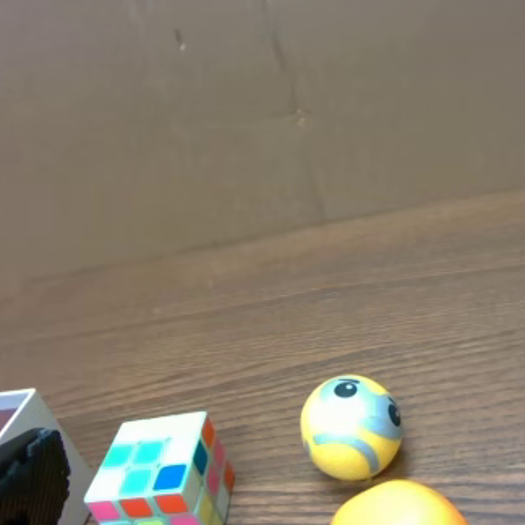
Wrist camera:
> Can you estimate how wide the yellow ball toy near (350, 412) actually is, in centimeters?
5.3
> Need to know the nearer one: the orange toy near (397, 522) or the cube near (159, 490).
orange toy
